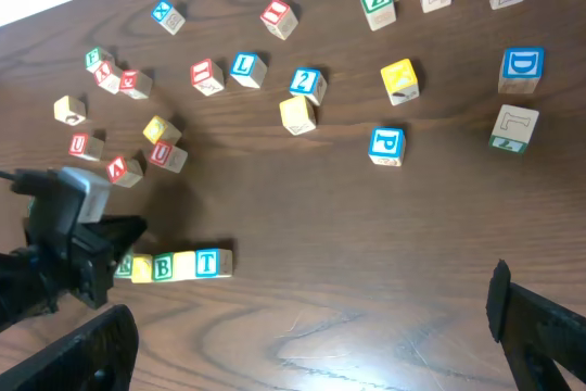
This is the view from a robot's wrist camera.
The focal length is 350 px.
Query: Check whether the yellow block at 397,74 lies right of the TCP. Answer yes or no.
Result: yes
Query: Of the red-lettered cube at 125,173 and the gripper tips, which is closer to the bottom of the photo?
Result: The gripper tips are nearer the bottom of the photo than the red-lettered cube at 125,173.
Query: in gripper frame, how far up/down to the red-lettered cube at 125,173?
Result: The up/down offset of the red-lettered cube at 125,173 from the tool axis, in the gripper's frame, is 9.4 cm down.
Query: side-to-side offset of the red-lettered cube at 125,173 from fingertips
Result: The horizontal offset in the image from the tool tip to the red-lettered cube at 125,173 is 23.6 cm to the left.
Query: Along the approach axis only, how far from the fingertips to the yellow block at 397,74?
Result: Counting only the direction the gripper points, the yellow block at 397,74 is ahead of the jaw tips by 30.0 cm.
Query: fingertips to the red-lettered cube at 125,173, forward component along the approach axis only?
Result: The along-axis distance from the fingertips to the red-lettered cube at 125,173 works out to 35.6 cm.
